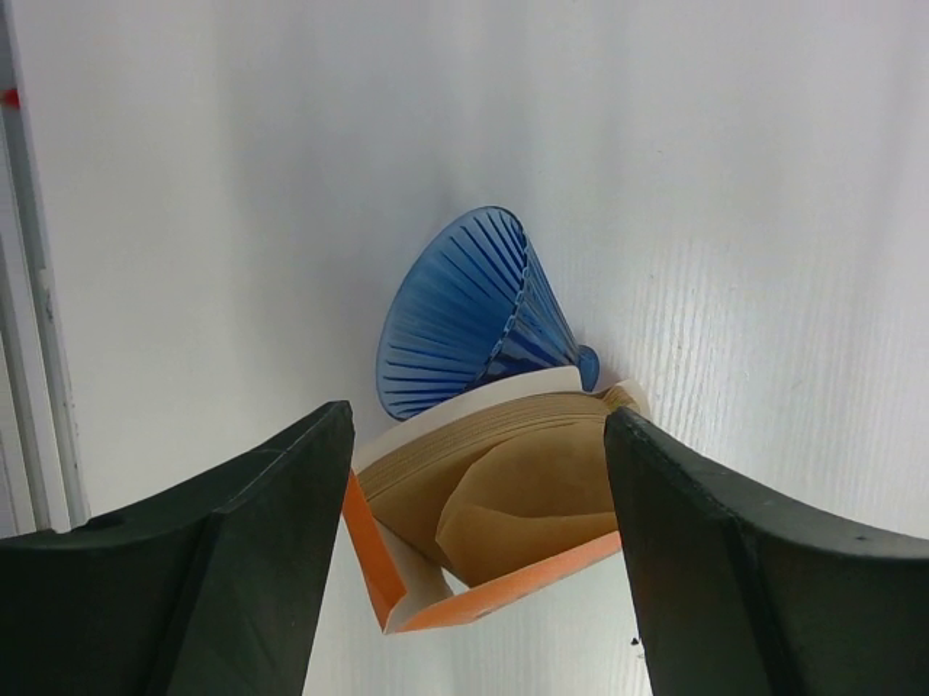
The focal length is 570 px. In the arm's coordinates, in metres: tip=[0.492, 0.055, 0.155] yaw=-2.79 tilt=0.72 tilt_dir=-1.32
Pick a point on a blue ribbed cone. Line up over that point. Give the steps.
Blue ribbed cone: pixel (465, 312)
Going straight down, the gripper lands at: (464, 381)
Error right in the picture ≈ 0.004 m
Error up in the picture ≈ 0.018 m
Picture right, in the arm's axes = (cos(yaw), sin(yaw)) = (cos(-2.79), sin(-2.79)) = (-0.939, -0.344)
Picture up, in the arm's axes = (-sin(yaw), cos(yaw)) = (0.344, -0.939)
Move = error right × picture right + error up × picture up = 0.004 × (-0.939, -0.344) + 0.018 × (0.344, -0.939) = (0.002, -0.018) m
Goal = tip + move = (0.492, 0.055) + (0.002, -0.018) = (0.494, 0.037) m
Length of the move = √(0.002² + (-0.018)²) = 0.018 m
Lined up already (within 0.02 m)? 0.018 < 0.02, so yes
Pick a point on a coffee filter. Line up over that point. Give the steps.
Coffee filter: pixel (508, 486)
Going straight down, the gripper lands at: (464, 381)
Error right in the picture ≈ 0.016 m
Error up in the picture ≈ -0.041 m
Picture right, in the arm's axes = (cos(yaw), sin(yaw)) = (cos(-2.79), sin(-2.79)) = (-0.939, -0.344)
Picture up, in the arm's axes = (-sin(yaw), cos(yaw)) = (0.344, -0.939)
Move = error right × picture right + error up × picture up = 0.016 × (-0.939, -0.344) + (-0.041) × (0.344, -0.939) = (-0.029, 0.033) m
Goal = tip + move = (0.492, 0.055) + (-0.029, 0.033) = (0.463, 0.088) m
Length of the move = √((-0.029)² + 0.033²) = 0.044 m
Lined up already (within 0.02 m)? 0.044 ≥ 0.02, so no
